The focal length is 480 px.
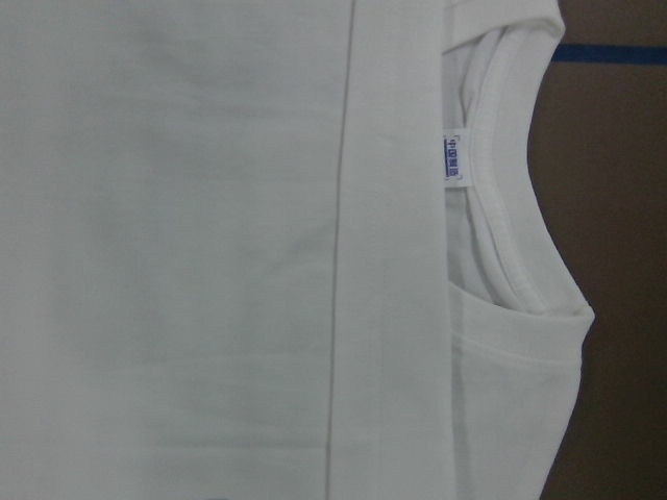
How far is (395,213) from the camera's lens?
231 mm

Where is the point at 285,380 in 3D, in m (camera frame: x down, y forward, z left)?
(0.062, 0.225, 0.023)

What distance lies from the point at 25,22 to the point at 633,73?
0.311 m

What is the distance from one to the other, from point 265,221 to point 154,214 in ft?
0.175

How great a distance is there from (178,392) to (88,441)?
0.151 feet

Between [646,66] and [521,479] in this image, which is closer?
[521,479]

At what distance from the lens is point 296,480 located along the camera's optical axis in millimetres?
219

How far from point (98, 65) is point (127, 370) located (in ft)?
0.497

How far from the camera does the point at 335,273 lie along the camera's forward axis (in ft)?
0.755

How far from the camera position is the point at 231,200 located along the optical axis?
9.22 inches

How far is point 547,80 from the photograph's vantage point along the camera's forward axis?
0.246 metres

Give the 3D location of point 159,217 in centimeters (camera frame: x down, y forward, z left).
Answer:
(-1.5, 23.3, 8.4)

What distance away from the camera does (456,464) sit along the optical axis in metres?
0.221

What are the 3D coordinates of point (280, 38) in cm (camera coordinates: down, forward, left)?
(-10.7, 24.4, 2.7)

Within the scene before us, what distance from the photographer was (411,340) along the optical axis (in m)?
0.226

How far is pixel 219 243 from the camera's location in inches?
9.12

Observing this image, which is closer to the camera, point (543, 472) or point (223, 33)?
point (543, 472)

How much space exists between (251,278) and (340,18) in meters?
0.139

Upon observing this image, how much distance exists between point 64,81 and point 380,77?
15.8 centimetres

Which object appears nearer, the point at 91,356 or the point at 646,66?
the point at 91,356

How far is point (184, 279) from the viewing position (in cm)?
22.9
